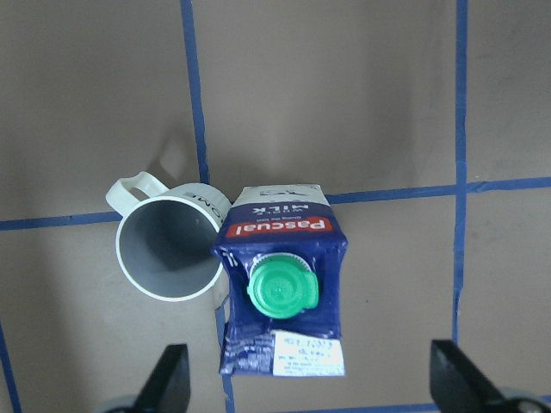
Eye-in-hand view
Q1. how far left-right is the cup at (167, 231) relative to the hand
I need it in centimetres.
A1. left by 12.0

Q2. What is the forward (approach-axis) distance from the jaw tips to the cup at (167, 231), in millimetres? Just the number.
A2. 232

